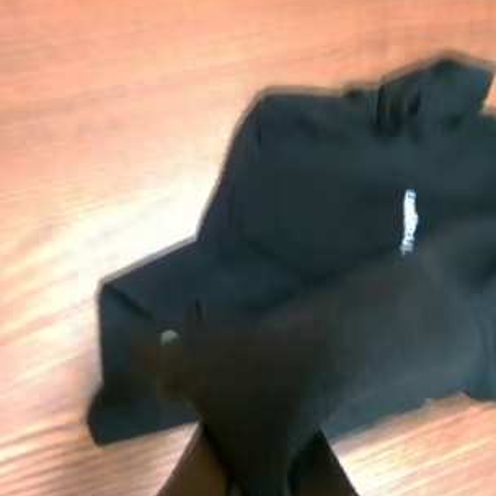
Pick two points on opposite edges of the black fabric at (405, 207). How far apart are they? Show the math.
Actual size ≈ 24.3 cm
Endpoints: (365, 89), (471, 396)
Size in pixels = √((471 − 365)² + (396 − 89)²) = 325 px
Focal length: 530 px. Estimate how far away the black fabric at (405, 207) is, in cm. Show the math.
Depth = focal length × actual size ÷ size in pixels = 530 × 24.3 ÷ 325 = 39.6 cm
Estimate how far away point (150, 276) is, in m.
0.354
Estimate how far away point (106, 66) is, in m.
0.392
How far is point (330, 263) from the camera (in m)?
0.379
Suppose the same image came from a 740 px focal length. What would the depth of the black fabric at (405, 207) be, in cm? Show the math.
Depth = focal length × actual size ÷ size in pixels = 740 × 24.3 ÷ 325 = 55.3 cm
